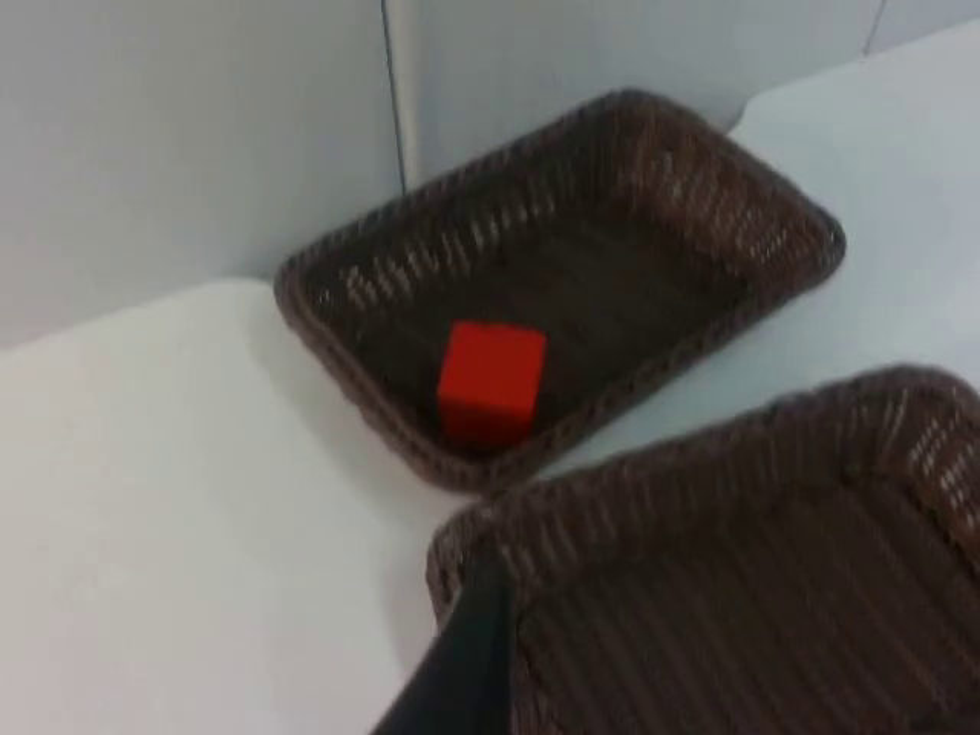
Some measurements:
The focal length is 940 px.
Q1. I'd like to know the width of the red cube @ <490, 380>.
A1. 0.051 meters.

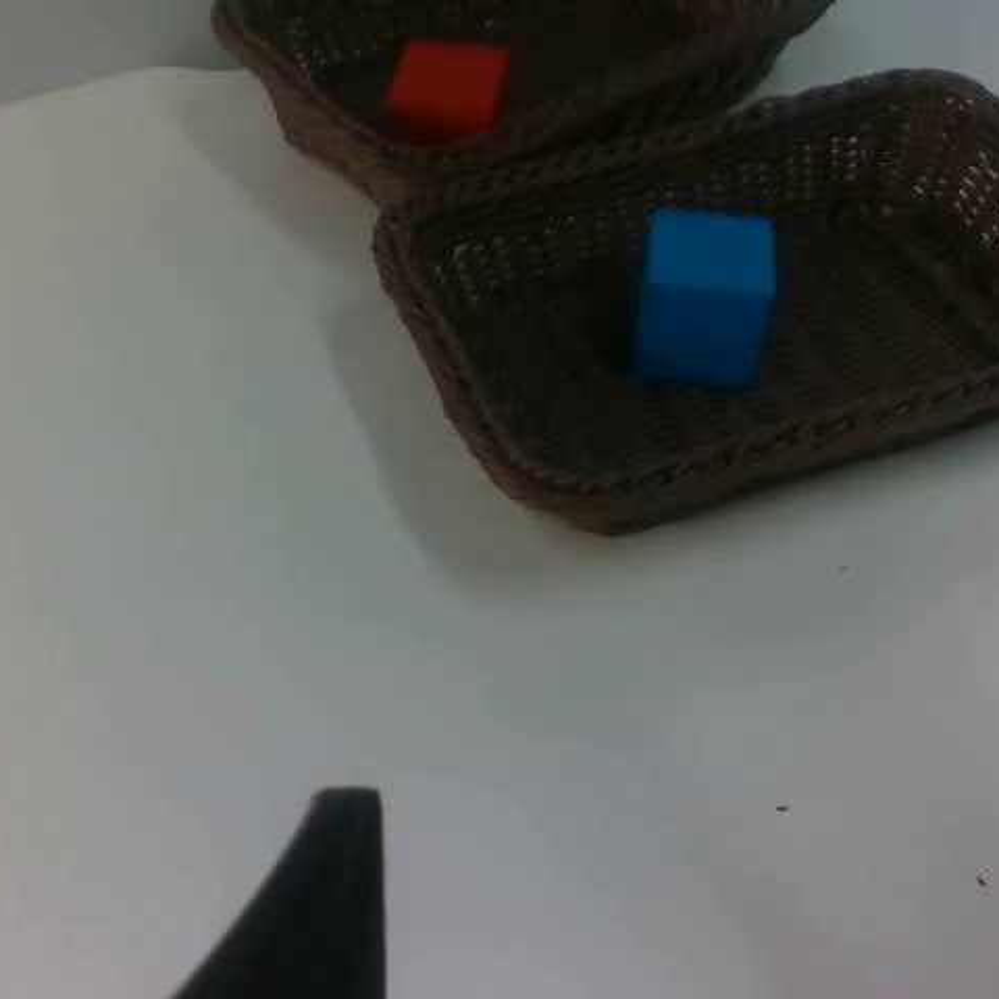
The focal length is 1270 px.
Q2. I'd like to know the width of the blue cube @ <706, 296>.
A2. 0.051 meters.

